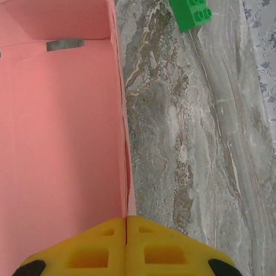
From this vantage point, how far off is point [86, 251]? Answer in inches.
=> Approx. 2.8 in
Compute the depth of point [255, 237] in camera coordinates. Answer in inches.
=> Approx. 13.2 in
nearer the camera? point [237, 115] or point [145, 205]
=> Point [145, 205]
